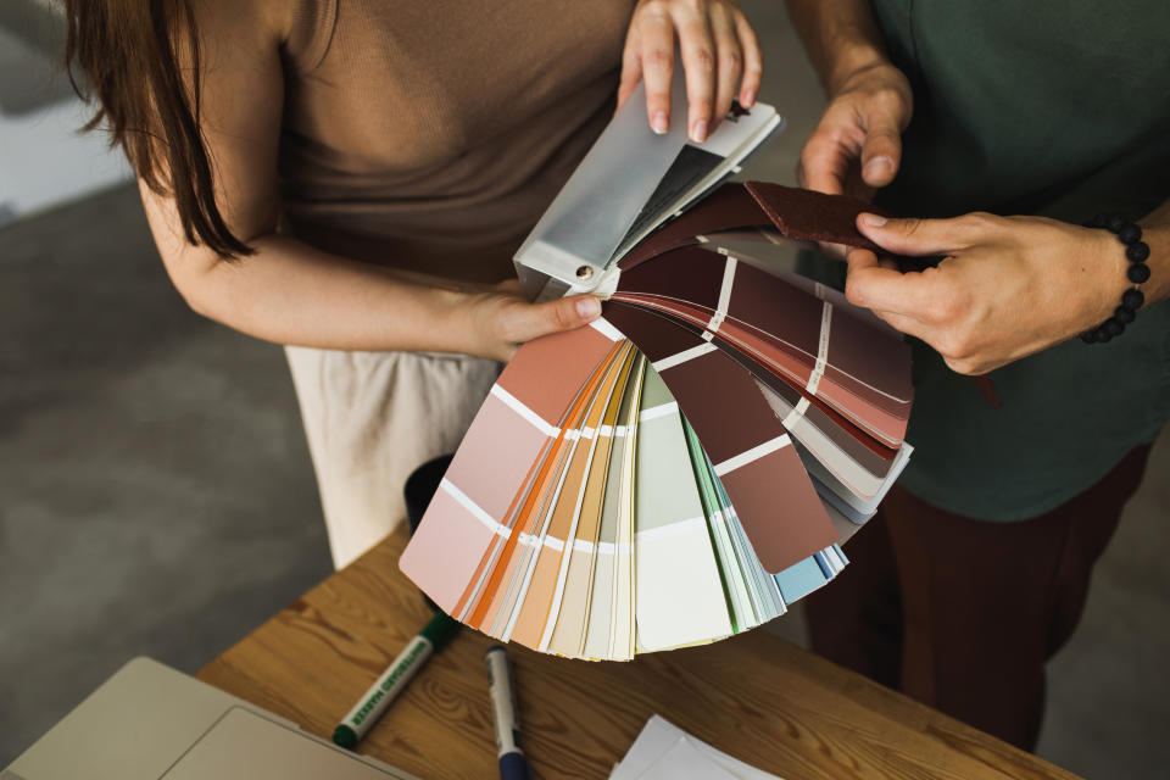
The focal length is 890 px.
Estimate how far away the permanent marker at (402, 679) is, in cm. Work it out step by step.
Edges: (450, 618), (338, 746)
True span across the line of sight: about 15.4 cm
Span in the image = sqrt((450 - 338)^2 + (746 - 618)^2) = 170 px
Distance = focal length * true span / span in the image = 890 * 15.4 / 170 = 80.6 cm
